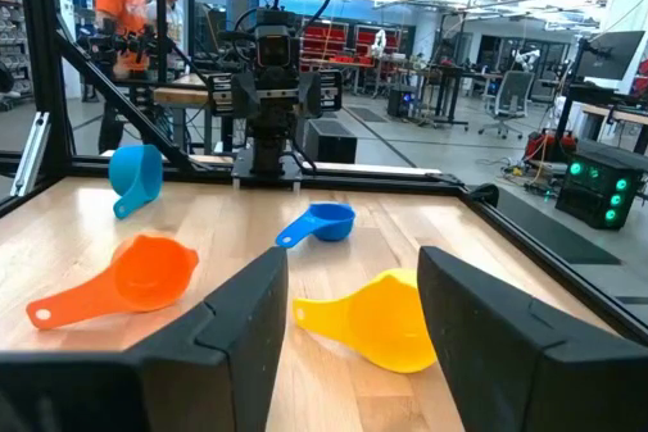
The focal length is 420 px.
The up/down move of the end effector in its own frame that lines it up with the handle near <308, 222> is 6.4 in down.
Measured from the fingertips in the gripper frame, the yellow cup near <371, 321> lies 1.4 in to the right, 6.4 in down and 7.8 in forward.
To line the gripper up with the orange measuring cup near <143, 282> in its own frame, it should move 6.9 in to the left and 6.1 in down.
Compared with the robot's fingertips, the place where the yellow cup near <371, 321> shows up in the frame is lower.
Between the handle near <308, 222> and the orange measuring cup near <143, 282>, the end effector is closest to the orange measuring cup.
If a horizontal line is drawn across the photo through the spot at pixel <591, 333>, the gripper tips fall above it.
